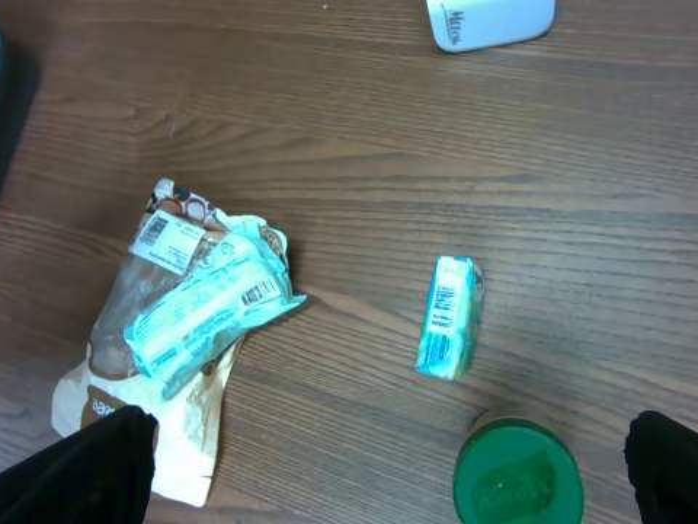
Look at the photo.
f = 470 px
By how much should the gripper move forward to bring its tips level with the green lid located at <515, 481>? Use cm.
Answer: 9.7 centimeters ahead.
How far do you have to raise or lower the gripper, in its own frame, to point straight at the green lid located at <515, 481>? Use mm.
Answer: The gripper's vertical error to the green lid located at <515, 481>, expressed in its own frame, is 128 millimeters down.
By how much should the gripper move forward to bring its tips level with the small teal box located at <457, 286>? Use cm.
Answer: 18.6 centimeters ahead.
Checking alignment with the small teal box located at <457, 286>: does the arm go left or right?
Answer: Hmm, right.
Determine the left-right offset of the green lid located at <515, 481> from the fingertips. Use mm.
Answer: 56 millimeters to the right to line up with the green lid located at <515, 481>.
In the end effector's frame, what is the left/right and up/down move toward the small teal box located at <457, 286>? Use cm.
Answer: The alignment correction needed for the small teal box located at <457, 286> in the end effector's frame is 3.2 centimeters to the right and 6.5 centimeters down.
